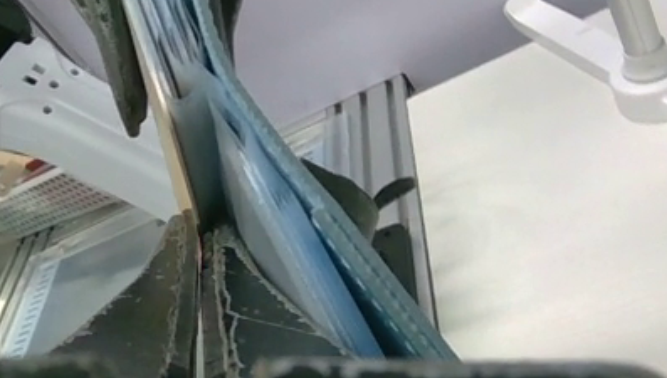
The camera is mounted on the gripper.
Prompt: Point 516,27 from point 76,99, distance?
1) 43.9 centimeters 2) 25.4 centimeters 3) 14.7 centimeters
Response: 1

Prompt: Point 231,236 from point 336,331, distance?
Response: 3.5 centimeters

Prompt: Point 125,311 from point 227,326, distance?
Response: 1.4 centimeters

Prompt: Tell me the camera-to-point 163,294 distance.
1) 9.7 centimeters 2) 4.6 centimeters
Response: 1

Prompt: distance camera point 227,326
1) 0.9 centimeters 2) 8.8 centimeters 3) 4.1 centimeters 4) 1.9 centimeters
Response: 2

